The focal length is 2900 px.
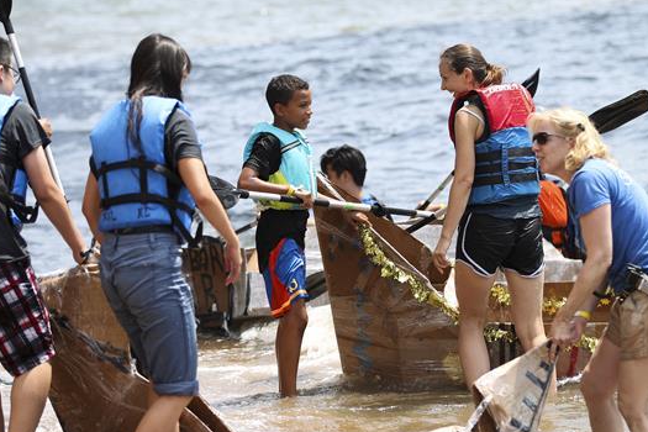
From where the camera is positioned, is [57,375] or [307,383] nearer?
[57,375]

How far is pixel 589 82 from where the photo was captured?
45.0 meters

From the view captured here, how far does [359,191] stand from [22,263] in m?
6.14

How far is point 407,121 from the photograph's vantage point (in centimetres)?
3991

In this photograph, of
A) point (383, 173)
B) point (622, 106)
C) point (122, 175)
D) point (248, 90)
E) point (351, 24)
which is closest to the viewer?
point (122, 175)

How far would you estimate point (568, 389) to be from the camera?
16.0 m

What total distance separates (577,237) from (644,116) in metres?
26.0

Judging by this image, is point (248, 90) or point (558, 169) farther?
point (248, 90)

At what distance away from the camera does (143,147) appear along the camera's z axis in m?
10.7

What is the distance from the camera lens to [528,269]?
14.3 metres

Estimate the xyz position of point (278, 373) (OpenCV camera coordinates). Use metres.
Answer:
(-0.27, 0.93, 17.08)

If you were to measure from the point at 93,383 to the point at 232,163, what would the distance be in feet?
72.6

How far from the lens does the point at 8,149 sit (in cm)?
1108

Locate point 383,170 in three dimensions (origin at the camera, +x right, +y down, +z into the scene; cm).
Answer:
(67, -51, 3300)

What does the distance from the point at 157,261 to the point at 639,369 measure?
201 cm

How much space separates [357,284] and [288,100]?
4.98 feet

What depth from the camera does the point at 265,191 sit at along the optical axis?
15.2 metres

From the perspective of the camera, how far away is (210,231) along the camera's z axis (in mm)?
25244

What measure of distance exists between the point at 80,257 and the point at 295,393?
4.69m

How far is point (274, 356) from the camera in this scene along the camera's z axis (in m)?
19.2

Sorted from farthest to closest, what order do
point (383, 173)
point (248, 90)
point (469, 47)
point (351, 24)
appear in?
point (351, 24) → point (248, 90) → point (383, 173) → point (469, 47)

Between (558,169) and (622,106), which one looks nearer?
(558,169)

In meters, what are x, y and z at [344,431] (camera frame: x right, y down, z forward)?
(0.11, 1.09, 14.72)
